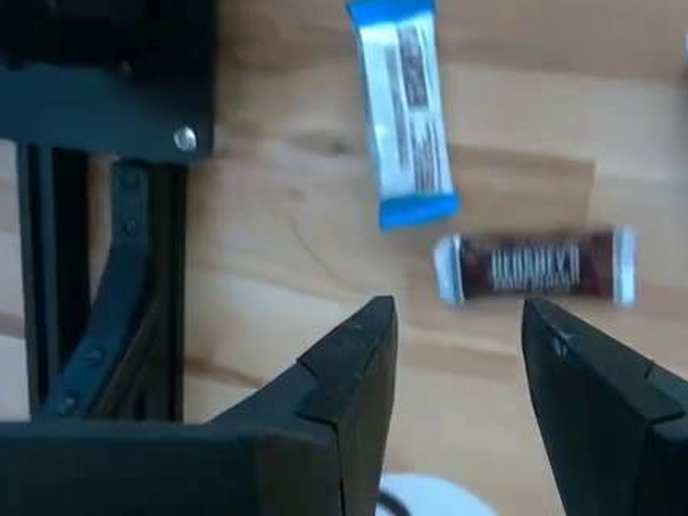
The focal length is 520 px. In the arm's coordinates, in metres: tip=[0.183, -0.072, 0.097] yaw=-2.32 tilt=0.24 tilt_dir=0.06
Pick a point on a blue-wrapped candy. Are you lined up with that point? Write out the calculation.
Blue-wrapped candy: at (402, 108)
Where the gripper would land: (490, 233)
Error right in the picture ≈ -0.034 m
Error up in the picture ≈ 0.051 m
Picture right, in the arm's axes = (cos(yaw), sin(yaw)) = (cos(-2.32), sin(-2.32)) = (-0.681, -0.732)
Picture up, in the arm's axes = (-sin(yaw), cos(yaw)) = (0.732, -0.681)
Move = error right · picture right + error up · picture up = -0.034 · (-0.681, -0.732) + 0.051 · (0.732, -0.681) = (0.060, -0.010) m
Target = tip + move = (0.183, -0.072) + (0.060, -0.010) = (0.243, -0.082) m
Length of the move = √(0.060² + (-0.010)²) = 0.061 m
Lined up (within 0.02 m)? 0.061 ≥ 0.02, so no
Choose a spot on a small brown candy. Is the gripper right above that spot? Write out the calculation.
Small brown candy: at (536, 267)
Where the gripper would land: (490, 233)
Error right in the picture ≈ 0.019 m
Error up in the picture ≈ -0.013 m
Picture right, in the arm's axes = (cos(yaw), sin(yaw)) = (cos(-2.32), sin(-2.32)) = (-0.681, -0.732)
Picture up, in the arm's axes = (-sin(yaw), cos(yaw)) = (0.732, -0.681)
Move = error right · picture right + error up · picture up = 0.019 · (-0.681, -0.732) + (-0.013) · (0.732, -0.681) = (-0.022, -0.005) m
Target = tip + move = (0.183, -0.072) + (-0.022, -0.005) = (0.161, -0.077) m
Length of the move = √((-0.022)² + (-0.005)²) = 0.023 m
Lined up (within 0.02 m)? 0.023 ≥ 0.02, so no
